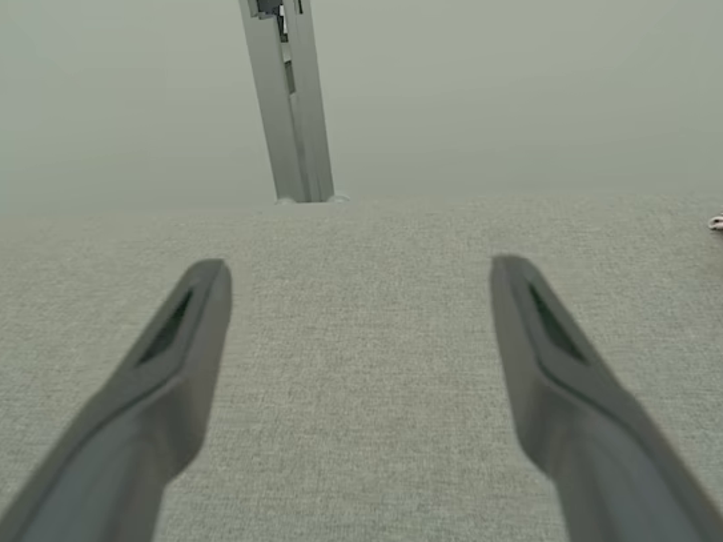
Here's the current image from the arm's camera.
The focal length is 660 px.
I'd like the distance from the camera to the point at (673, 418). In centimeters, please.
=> The camera is 28.3 cm from the point at (673, 418).
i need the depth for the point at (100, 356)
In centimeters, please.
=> 35.2 cm from the camera.
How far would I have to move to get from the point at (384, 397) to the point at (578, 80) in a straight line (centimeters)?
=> I get 54.5 cm.
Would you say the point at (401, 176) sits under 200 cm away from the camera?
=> Yes.
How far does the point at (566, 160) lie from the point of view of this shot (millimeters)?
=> That's 771 mm.
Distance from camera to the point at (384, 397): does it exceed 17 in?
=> No.
